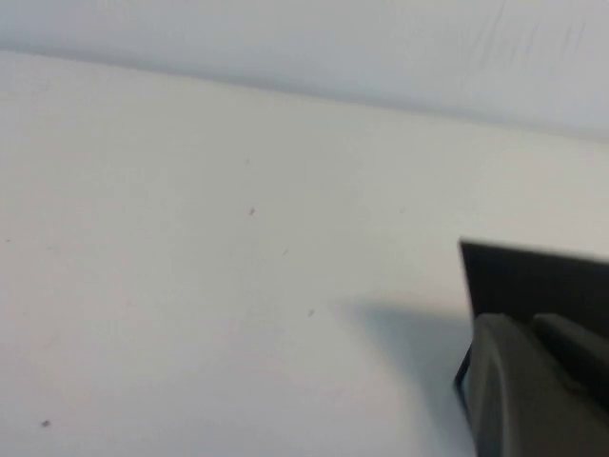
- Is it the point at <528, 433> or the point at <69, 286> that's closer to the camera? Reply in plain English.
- The point at <528, 433> is nearer.
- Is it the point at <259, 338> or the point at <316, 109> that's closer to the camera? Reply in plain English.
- The point at <259, 338> is nearer.
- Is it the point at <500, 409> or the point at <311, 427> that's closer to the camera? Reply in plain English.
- The point at <500, 409> is nearer.
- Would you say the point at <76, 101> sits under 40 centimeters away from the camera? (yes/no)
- No
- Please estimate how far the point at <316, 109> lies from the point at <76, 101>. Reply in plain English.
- I get 30.8 centimeters.
